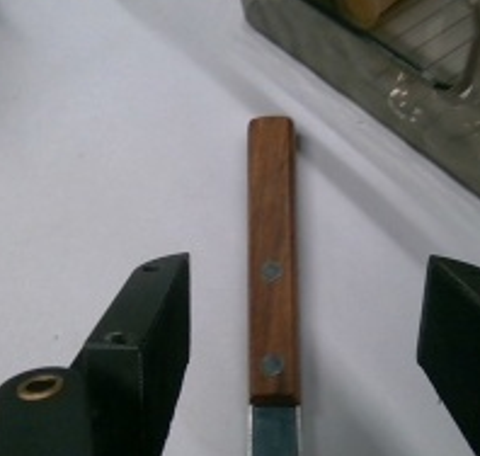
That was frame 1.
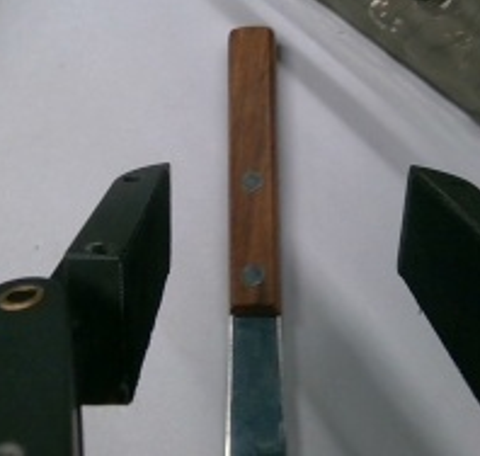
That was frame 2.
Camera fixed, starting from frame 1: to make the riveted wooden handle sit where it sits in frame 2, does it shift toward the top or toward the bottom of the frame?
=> toward the top
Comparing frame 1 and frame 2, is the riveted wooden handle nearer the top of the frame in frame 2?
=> yes
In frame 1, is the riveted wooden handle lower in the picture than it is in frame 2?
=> yes
